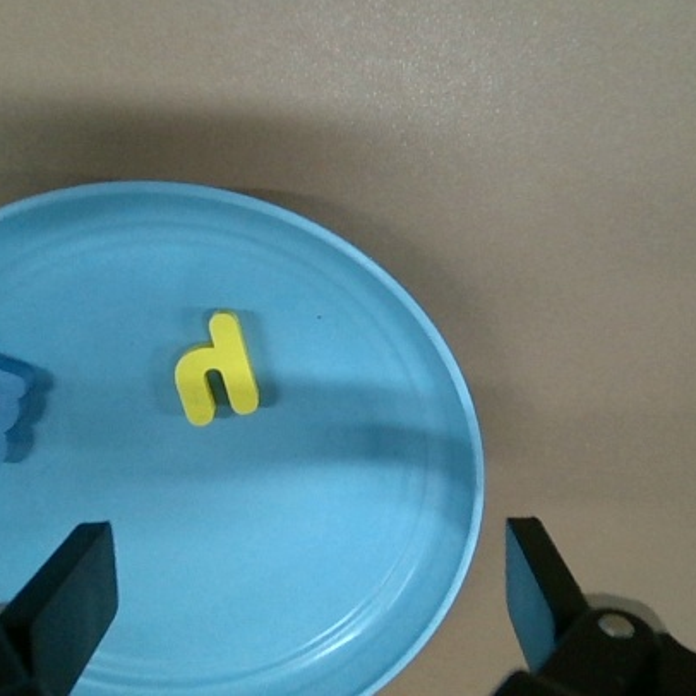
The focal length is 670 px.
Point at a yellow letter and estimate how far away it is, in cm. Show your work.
Position in the image: (227, 357)
Edge pixels: (174, 379), (247, 358)
Size in the image = √((247 − 174)² + (379 − 358)²) = 76 px
True size ≈ 2.3 cm
Depth = focal length × true size ÷ size in the image = 670 × 2.3 ÷ 76 = 20.3 cm
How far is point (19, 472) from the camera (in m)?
0.214
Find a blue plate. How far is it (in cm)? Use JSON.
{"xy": [295, 537], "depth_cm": 22.9}
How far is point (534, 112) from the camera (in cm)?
20.4
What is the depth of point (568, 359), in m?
0.226
